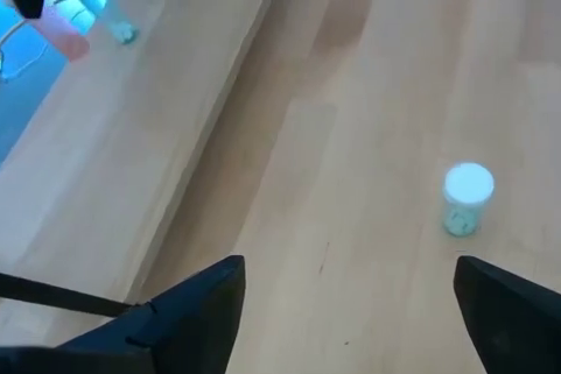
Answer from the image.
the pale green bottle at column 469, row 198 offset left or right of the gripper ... 3 inches right.
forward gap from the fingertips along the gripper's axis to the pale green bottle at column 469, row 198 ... 4 inches.
